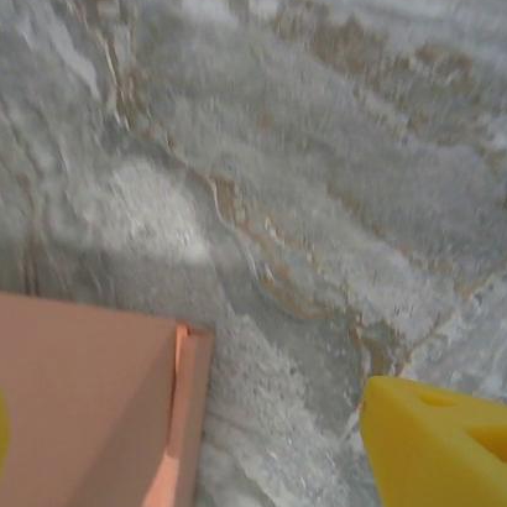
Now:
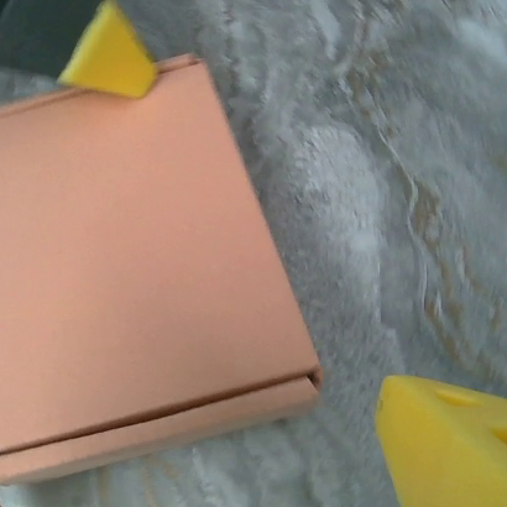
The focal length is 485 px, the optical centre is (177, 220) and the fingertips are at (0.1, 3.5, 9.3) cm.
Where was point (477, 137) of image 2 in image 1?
[240, 107]
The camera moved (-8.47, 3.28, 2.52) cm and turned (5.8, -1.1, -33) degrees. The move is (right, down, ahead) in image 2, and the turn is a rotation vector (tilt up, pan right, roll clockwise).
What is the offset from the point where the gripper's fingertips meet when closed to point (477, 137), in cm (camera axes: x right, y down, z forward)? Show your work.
Same point in image 1: (240, 107)
Lens distortion: small
Without the rotation = (240, 107) rotated by (-5.8, 1.1, 33) degrees = (285, 209)
Shift in x = 285 − 477 = -192 px
Pixels from centre = 285 − 177 = 108 px
Depth = (focal length × move right − pixels from centre × move ahead) / shift = (485 × (-8.47) − 108 × 2.52) / (-192) = (-4107.95 − 272.16) / (-192) = -4380.11 / (-192) = 22.8 cm
Right of the camera ≈ 14.3 cm
Down from the camera ≈ -3.9 cm
From the fingertips = (right, down, depth) − fingertips = (14.3, -3.9, 22.8) − (0.1, 3.5, 9.3) = (14.2, -7.4, 13.5) cm
If I closed now, would that point be between the fingertips? no
